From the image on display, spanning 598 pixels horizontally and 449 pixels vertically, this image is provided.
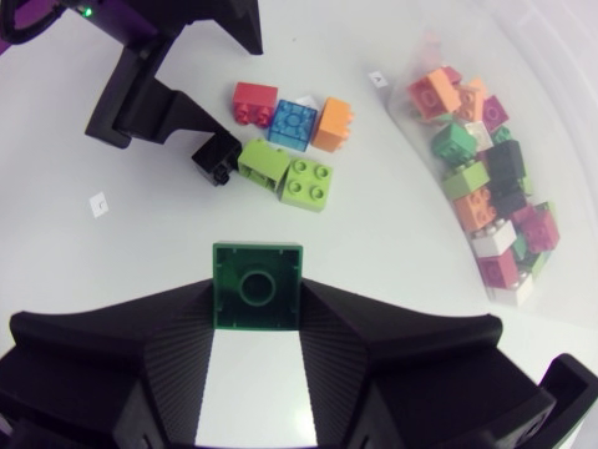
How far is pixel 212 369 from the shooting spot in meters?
0.187

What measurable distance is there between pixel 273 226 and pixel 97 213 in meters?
0.147

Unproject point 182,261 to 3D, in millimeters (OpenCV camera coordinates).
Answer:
(-85, 28, 196)

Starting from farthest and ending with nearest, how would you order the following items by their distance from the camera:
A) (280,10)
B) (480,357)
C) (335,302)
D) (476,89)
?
(280,10) > (476,89) > (335,302) > (480,357)

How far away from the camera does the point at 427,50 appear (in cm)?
15.3

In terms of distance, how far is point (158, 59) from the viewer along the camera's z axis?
11.1 cm

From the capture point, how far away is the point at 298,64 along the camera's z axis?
239mm

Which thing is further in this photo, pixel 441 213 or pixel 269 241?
pixel 441 213

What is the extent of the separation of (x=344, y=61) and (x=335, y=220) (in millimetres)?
161

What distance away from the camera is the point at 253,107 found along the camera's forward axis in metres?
0.196

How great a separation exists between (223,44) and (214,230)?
7.30 inches

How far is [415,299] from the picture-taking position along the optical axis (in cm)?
21.8

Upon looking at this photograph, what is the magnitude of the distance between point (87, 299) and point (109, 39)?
28.4 cm

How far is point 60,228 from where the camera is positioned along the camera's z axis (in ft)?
0.598

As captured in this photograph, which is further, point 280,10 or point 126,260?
point 280,10

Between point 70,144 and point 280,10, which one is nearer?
point 70,144

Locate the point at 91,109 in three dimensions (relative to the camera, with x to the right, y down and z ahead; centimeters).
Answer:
(-19.7, -11.1, 20.3)

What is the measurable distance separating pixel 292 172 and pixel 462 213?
15.5 centimetres

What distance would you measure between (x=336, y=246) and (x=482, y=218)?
0.126 metres

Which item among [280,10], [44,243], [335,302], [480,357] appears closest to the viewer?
[480,357]

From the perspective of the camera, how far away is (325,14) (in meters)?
0.258

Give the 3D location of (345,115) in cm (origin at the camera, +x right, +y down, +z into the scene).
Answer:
(3.7, -8.1, 20.1)

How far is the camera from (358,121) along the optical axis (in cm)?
23.6
